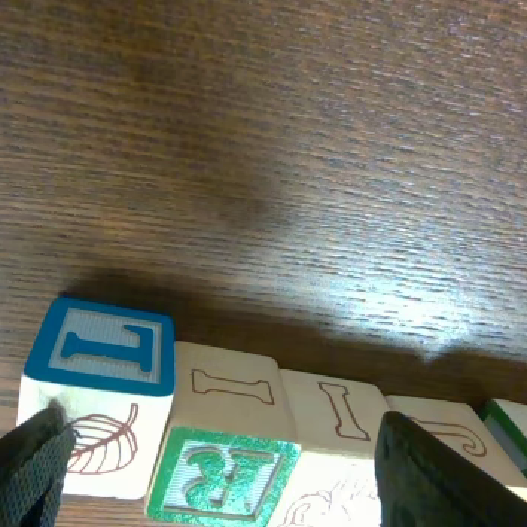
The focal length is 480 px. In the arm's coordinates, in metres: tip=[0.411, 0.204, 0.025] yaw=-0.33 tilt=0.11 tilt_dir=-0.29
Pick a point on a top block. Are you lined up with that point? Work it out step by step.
Top block: pixel (101, 349)
Going straight down, the gripper lands at: (207, 351)
Gap right in the image ≈ -0.023 m
Gap up in the image ≈ 0.010 m
Image right, in the arm's axes = (cos(yaw), sin(yaw)) = (cos(-0.33), sin(-0.33)) = (0.946, -0.324)
Image up, in the arm's axes = (-sin(yaw), cos(yaw)) = (0.324, 0.946)
Move = gap right × image right + gap up × image up = -0.023 × (0.946, -0.324) + 0.010 × (0.324, 0.946) = (-0.019, 0.017) m
New position = tip + move = (0.411, 0.204) + (-0.019, 0.017) = (0.392, 0.221) m
Distance to move = √((-0.019)² + 0.017²) = 0.025 m
Lined up (within 0.02 m)? 0.025 ≥ 0.02, so no
